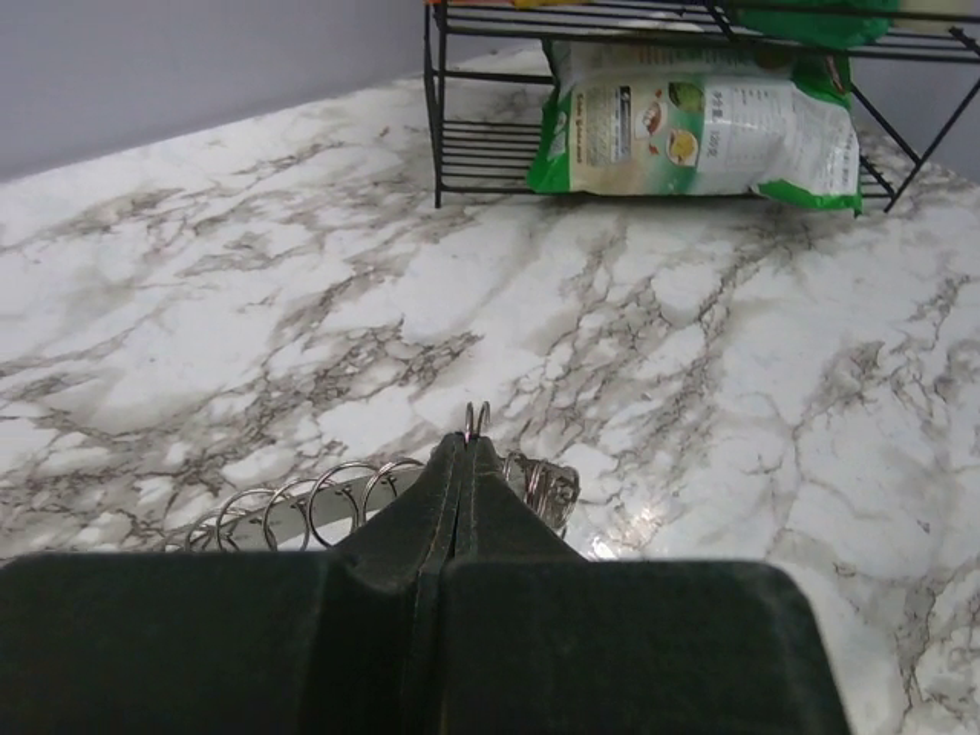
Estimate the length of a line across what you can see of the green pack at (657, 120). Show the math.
Real span ~ 24.8 cm
Edges: (543, 114), (855, 133)
Span in pixels = sqrt((855 - 543)**2 + (133 - 114)**2) = 313 px
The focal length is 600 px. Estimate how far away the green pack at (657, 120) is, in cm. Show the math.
Distance from the camera = focal length * real span / span in pixels = 600 * 24.8 / 313 = 47.5 cm
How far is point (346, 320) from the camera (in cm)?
41.4
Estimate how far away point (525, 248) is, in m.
0.48
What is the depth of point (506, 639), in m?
0.03
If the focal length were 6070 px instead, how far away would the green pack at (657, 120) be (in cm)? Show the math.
Distance from the camera = focal length * real span / span in pixels = 6070 * 24.8 / 313 = 480.9 cm
